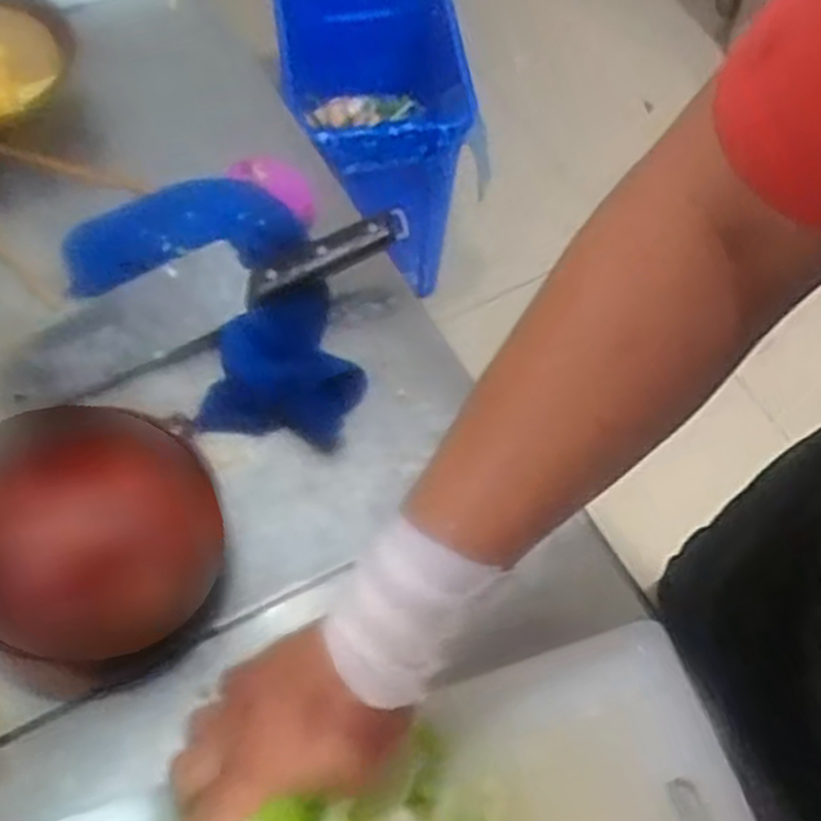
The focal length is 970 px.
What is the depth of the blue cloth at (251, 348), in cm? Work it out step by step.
Opposite edges: (108, 210), (334, 449)
Real size ≈ 23.8 cm
Apparent size = √((334 - 108)² + (449 - 210)²) = 329 px
Distance = focal length × real size / apparent size = 970 × 23.8 / 329 = 70.2 cm
